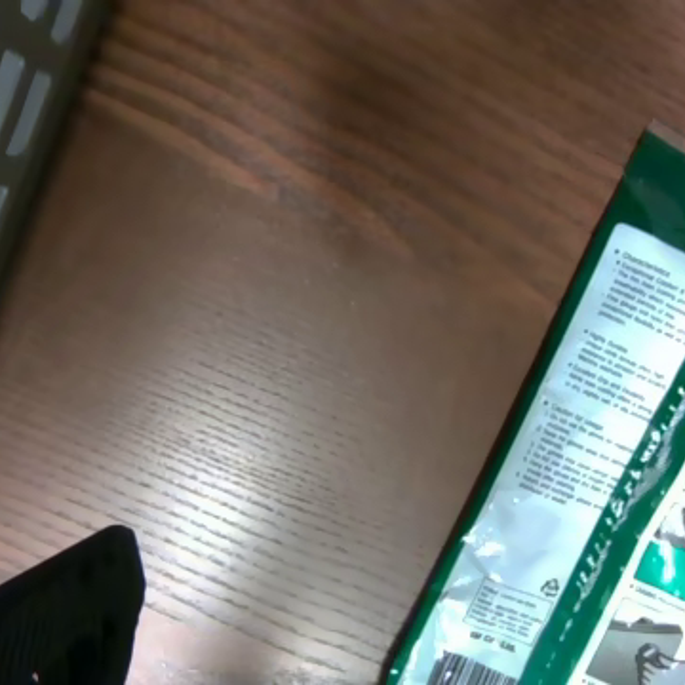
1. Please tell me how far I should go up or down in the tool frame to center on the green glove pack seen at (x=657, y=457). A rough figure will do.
0.08 meters down.
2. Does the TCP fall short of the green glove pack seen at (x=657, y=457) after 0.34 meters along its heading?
No.
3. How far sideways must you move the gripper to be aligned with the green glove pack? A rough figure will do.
0.10 meters to the right.
